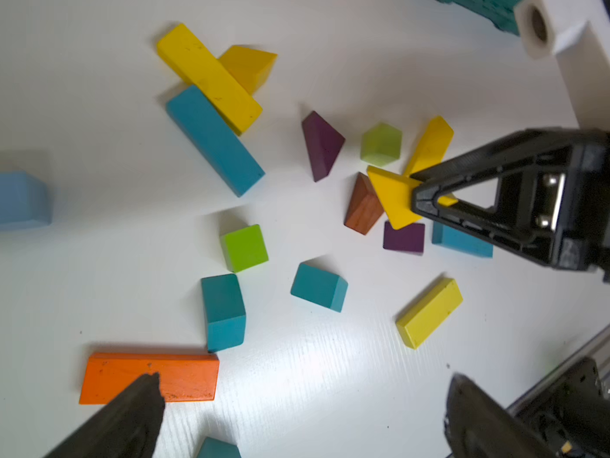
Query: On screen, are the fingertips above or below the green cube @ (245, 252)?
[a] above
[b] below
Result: [b]
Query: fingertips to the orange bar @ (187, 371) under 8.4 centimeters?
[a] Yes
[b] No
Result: [b]
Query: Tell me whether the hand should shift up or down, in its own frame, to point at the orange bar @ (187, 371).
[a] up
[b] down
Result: [b]
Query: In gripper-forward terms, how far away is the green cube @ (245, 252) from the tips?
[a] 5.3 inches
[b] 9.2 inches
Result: [a]
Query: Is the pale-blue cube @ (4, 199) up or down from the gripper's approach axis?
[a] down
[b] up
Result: [b]
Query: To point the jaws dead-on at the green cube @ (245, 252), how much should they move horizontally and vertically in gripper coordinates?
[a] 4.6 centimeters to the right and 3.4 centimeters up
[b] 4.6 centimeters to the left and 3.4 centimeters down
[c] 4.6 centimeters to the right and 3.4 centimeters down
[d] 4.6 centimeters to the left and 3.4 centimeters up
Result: [b]
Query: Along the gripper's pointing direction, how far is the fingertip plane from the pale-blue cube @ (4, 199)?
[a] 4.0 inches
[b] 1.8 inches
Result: [a]
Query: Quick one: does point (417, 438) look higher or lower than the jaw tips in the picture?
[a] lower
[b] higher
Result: [a]
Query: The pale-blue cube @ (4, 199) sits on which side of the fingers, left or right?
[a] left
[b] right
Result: [a]
